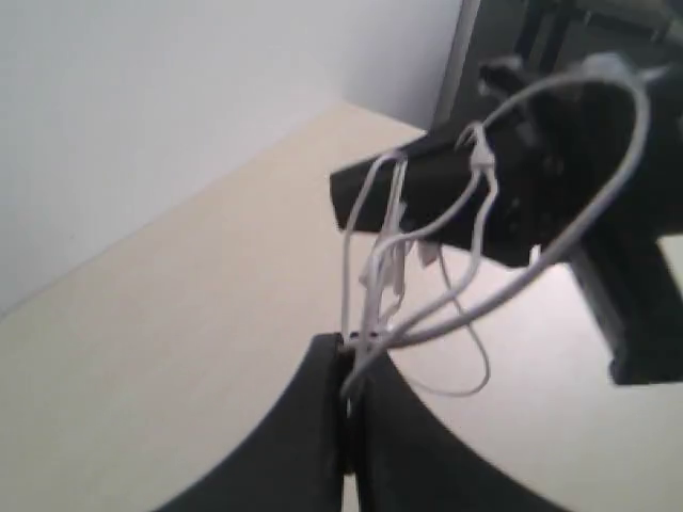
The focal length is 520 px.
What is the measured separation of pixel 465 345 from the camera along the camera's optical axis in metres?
0.56

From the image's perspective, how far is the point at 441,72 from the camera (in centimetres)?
138.0

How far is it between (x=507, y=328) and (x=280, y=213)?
316 millimetres

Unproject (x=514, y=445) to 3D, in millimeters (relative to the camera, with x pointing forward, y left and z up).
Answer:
(478, -158, -192)

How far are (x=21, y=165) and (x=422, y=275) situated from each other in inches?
16.89

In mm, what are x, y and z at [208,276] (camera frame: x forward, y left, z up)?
(598, 149, -51)

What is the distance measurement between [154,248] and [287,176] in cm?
22.4

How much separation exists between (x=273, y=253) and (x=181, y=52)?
248 mm

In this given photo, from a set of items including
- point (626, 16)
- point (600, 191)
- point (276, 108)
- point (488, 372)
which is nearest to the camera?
point (600, 191)

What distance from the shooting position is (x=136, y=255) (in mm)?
612

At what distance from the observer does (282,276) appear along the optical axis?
60.9 centimetres

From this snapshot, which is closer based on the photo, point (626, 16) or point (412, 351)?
point (412, 351)

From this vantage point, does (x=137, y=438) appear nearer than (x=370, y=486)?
No

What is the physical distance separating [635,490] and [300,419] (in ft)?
1.63

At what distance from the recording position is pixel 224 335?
1.764 feet

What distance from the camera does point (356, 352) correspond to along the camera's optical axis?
0.339ft

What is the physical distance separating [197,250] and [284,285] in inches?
4.62

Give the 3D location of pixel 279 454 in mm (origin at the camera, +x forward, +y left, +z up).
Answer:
(71, 8, -30)

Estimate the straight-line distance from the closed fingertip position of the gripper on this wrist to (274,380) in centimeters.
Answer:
40.4

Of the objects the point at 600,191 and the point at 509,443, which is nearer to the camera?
the point at 600,191

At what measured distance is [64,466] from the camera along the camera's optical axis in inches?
16.74

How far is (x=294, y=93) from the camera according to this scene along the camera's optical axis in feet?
2.67

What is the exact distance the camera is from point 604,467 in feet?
1.54

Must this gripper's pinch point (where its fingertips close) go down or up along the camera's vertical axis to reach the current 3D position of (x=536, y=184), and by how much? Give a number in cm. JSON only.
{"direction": "up", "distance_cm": 5.1}

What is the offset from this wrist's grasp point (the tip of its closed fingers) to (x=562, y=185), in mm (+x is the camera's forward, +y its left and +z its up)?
(86, -85, 50)

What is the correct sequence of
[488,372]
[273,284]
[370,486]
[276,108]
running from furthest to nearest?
[276,108], [273,284], [488,372], [370,486]

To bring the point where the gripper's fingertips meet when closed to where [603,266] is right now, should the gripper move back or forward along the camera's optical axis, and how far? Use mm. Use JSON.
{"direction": "forward", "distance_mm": 84}
